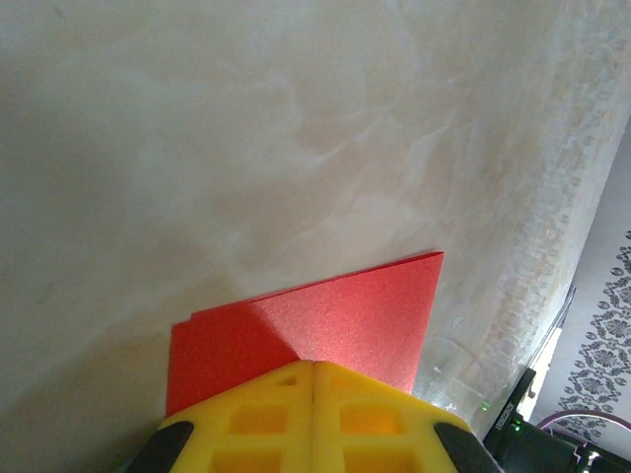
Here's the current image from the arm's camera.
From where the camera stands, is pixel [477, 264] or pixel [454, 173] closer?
pixel [454, 173]
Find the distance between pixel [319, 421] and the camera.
around 6.5 cm
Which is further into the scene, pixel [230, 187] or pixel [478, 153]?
pixel [478, 153]
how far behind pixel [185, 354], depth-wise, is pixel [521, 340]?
around 28.9 cm
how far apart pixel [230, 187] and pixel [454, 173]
around 8.7 cm
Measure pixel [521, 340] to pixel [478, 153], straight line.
around 28.6 cm
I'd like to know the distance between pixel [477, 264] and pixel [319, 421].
around 13.4 cm
